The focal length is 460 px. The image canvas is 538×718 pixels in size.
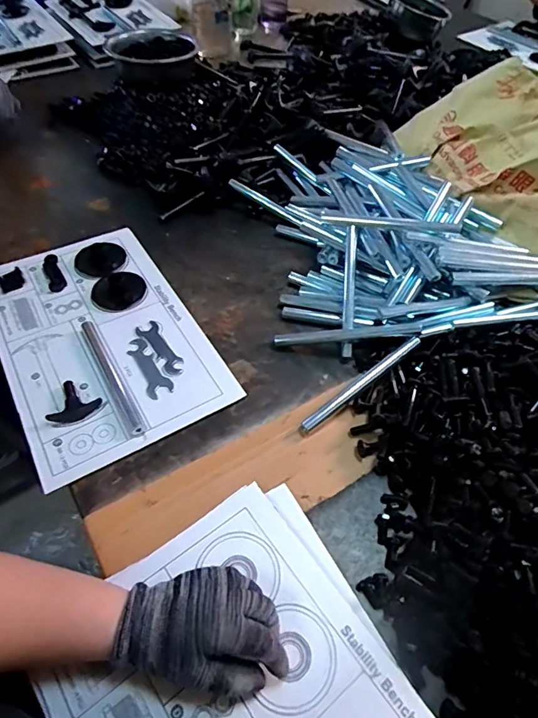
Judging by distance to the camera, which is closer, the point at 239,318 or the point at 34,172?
the point at 239,318

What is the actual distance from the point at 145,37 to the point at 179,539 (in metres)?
0.98

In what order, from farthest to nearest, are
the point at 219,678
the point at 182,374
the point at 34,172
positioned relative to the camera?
the point at 34,172
the point at 182,374
the point at 219,678

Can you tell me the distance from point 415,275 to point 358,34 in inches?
38.86

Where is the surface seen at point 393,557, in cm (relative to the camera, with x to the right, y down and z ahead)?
(11.5, 18.3, 42.1)

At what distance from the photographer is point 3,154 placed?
0.78 m

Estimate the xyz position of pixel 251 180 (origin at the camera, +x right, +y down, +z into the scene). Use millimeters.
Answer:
(-30, -303, 775)

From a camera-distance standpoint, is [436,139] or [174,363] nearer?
[174,363]

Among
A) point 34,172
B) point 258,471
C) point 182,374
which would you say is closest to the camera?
point 258,471

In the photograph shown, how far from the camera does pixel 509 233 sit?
0.63 metres

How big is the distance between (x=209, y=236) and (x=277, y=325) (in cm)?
21.9

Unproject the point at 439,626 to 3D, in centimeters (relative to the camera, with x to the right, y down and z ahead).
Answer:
(14.3, 22.3, 38.1)

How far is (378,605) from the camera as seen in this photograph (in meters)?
0.40

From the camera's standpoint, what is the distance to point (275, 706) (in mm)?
346

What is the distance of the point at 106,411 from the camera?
0.51 m

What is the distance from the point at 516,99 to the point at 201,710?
0.89 metres

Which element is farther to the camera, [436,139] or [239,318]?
[436,139]

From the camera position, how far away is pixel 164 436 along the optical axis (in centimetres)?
49.8

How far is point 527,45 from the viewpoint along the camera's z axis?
4.261 feet

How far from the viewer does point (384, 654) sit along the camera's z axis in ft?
1.22

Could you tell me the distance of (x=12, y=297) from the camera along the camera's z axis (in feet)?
2.02

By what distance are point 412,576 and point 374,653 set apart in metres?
0.07

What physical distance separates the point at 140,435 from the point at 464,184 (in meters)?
0.56
